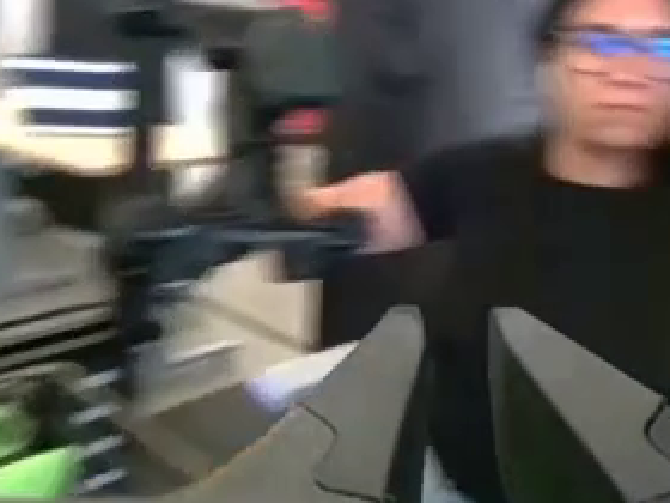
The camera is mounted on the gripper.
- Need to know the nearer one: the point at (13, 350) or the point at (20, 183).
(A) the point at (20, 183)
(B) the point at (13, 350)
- (B) the point at (13, 350)
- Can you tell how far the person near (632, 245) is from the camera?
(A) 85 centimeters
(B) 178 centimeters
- (A) 85 centimeters
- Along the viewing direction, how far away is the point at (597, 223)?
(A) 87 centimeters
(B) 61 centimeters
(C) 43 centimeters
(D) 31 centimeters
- (A) 87 centimeters
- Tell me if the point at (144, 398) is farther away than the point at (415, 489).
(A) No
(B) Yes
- (B) Yes
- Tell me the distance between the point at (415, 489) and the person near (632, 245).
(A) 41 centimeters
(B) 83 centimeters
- (B) 83 centimeters
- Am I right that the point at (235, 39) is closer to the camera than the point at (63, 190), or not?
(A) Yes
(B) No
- (A) Yes
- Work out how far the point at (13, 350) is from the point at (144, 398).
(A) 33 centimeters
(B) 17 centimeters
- (B) 17 centimeters
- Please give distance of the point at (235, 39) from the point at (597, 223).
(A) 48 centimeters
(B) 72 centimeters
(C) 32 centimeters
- (A) 48 centimeters
